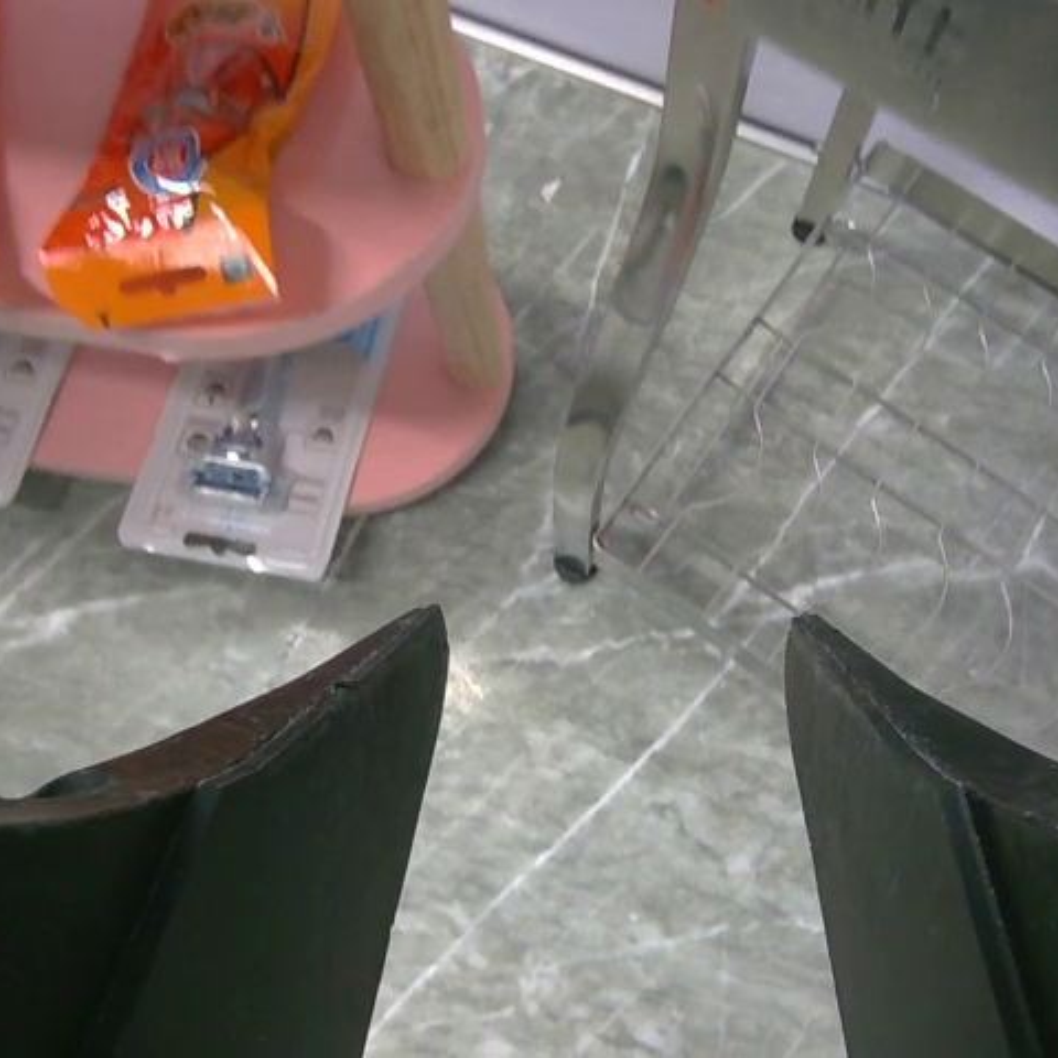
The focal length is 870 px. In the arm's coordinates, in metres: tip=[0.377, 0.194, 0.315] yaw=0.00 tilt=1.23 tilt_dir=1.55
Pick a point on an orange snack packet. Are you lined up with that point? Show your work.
Orange snack packet: pixel (162, 236)
Going straight down, the gripper lands at: (597, 770)
Gap right in the picture ≈ -0.137 m
Gap up in the picture ≈ 0.138 m
Picture right, in the arm's axes = (cos(yaw), sin(yaw)) = (cos(0.00), sin(0.00)) = (1.000, 0.000)
Picture up, in the arm's axes = (-sin(yaw), cos(yaw)) = (0.000, 1.000)
Move = gap right × picture right + gap up × picture up = -0.137 × (1.000, 0.000) + 0.138 × (0.000, 1.000) = (-0.137, 0.138) m
Goal = tip + move = (0.377, 0.194) + (-0.137, 0.138) = (0.240, 0.332) m
Distance to move = √((-0.137)² + 0.138²) = 0.194 m
Lined up (within 0.02 m)? 0.194 ≥ 0.02, so no
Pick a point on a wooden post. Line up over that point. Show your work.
Wooden post: pixel (406, 38)
Going straight down, the gripper lands at: (597, 770)
Gap right in the picture ≈ -0.062 m
Gap up in the picture ≈ 0.187 m
Picture right, in the arm's axes = (cos(yaw), sin(yaw)) = (cos(0.00), sin(0.00)) = (1.000, 0.000)
Picture up, in the arm's axes = (-sin(yaw), cos(yaw)) = (0.000, 1.000)
Move = gap right × picture right + gap up × picture up = -0.062 × (1.000, 0.000) + 0.187 × (0.000, 1.000) = (-0.062, 0.187) m
Goal = tip + move = (0.377, 0.194) + (-0.062, 0.187) = (0.315, 0.381) m
Distance to move = √((-0.062)² + 0.187²) = 0.197 m
Lined up before moving (within 0.02 m)? 0.197 ≥ 0.02, so no
